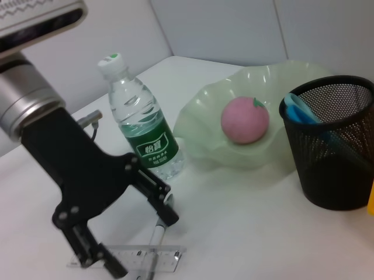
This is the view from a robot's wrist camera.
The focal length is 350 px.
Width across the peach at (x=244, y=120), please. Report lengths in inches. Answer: 2.5 in
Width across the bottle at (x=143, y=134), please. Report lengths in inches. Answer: 2.3 in
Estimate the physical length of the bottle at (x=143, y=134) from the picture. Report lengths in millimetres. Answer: 177 mm
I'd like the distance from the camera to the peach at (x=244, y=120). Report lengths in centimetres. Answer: 45.3 cm
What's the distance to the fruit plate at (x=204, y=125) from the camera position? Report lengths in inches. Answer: 20.4 in
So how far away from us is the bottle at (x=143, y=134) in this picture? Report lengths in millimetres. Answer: 441 mm
